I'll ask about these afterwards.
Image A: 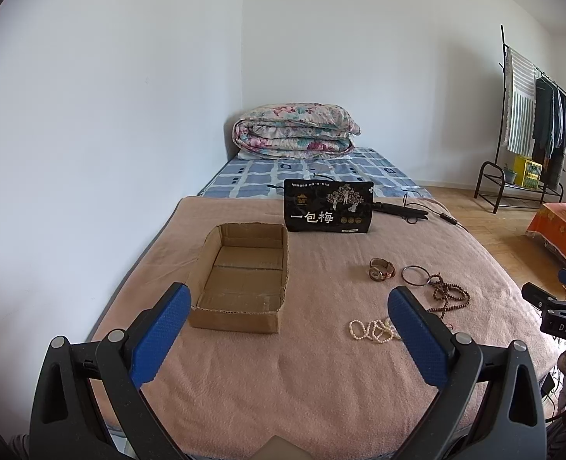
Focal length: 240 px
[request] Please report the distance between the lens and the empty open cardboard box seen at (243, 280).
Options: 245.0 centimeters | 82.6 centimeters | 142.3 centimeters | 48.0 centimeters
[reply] 48.0 centimeters
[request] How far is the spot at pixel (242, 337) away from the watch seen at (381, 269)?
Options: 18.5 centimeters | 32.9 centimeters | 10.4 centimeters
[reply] 32.9 centimeters
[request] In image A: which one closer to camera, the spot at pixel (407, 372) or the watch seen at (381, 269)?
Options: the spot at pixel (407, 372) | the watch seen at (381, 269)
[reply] the spot at pixel (407, 372)
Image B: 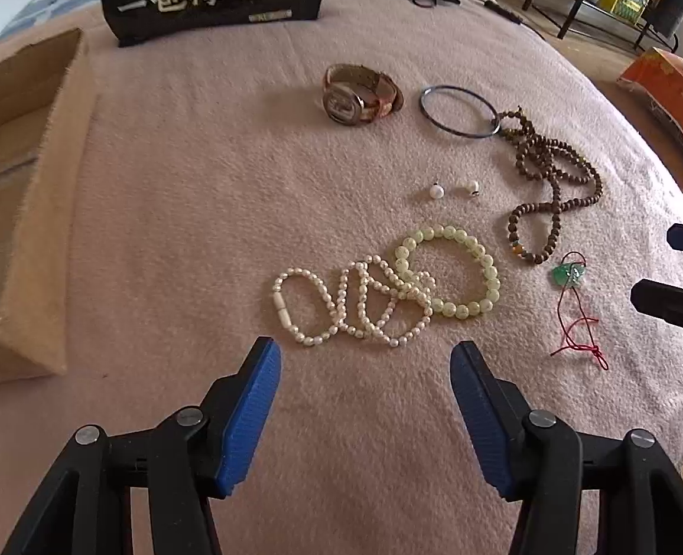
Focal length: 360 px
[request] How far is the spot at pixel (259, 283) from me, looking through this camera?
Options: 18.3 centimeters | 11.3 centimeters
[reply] 18.3 centimeters
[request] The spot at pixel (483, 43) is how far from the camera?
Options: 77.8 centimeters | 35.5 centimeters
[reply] 35.5 centimeters
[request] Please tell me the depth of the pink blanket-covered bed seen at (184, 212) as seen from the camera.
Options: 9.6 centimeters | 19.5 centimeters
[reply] 19.5 centimeters
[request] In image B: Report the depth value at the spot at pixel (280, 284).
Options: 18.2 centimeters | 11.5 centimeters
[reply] 18.2 centimeters
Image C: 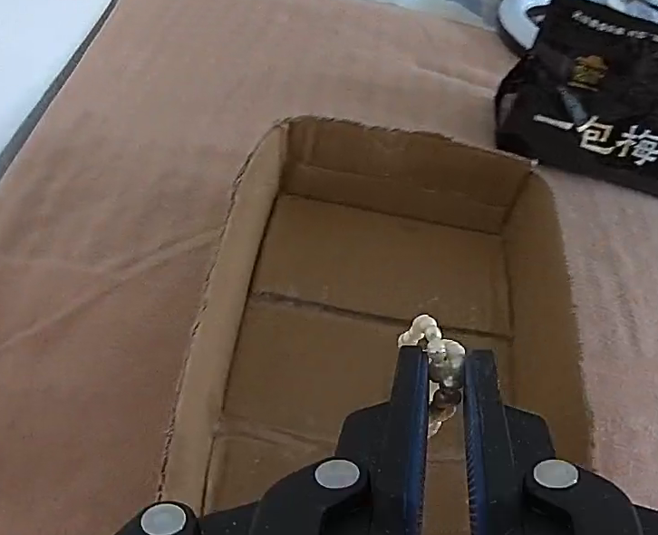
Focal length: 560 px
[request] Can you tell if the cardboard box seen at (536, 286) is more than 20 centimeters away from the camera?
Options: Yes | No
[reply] Yes
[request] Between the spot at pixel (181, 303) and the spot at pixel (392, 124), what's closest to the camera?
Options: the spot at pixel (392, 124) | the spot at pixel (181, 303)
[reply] the spot at pixel (181, 303)
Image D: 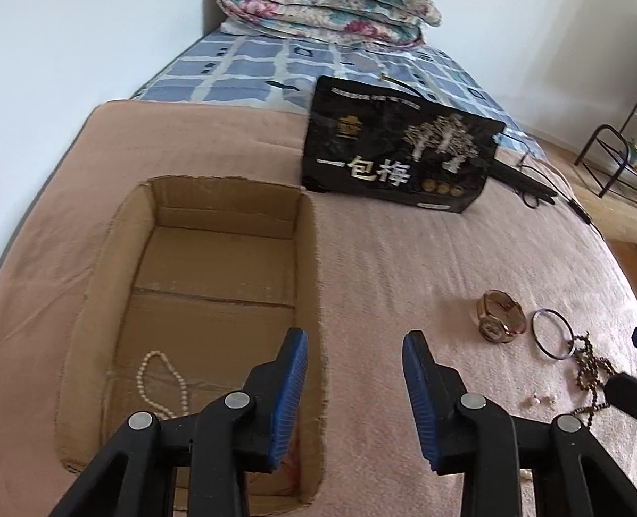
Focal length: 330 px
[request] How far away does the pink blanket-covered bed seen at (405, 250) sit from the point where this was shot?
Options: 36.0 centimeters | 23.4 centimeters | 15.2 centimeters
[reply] 36.0 centimeters
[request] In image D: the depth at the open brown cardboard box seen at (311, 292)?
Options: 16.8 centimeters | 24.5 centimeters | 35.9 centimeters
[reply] 24.5 centimeters
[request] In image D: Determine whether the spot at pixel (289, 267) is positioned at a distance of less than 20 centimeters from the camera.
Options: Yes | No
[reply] No
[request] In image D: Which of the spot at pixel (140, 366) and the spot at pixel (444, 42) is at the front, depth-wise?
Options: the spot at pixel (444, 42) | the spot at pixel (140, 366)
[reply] the spot at pixel (140, 366)
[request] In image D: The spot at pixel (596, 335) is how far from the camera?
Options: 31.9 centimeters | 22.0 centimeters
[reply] 31.9 centimeters
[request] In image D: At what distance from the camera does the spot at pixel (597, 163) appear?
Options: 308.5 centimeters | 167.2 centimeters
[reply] 167.2 centimeters
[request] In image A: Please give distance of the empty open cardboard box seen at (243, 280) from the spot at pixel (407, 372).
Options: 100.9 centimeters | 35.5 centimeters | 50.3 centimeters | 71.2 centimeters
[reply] 35.5 centimeters
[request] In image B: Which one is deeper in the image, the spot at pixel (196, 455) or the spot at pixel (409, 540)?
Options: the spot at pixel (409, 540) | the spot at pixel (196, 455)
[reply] the spot at pixel (409, 540)
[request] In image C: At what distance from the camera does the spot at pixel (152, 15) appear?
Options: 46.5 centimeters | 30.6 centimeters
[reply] 46.5 centimeters
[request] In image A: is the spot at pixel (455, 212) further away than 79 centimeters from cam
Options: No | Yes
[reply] Yes
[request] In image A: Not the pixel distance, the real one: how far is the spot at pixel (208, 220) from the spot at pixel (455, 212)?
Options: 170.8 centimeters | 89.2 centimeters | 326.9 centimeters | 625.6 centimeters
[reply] 170.8 centimeters
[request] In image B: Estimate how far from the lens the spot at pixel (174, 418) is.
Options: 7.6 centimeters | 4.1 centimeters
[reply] 7.6 centimeters
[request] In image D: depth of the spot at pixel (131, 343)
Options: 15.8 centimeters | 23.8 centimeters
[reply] 23.8 centimeters
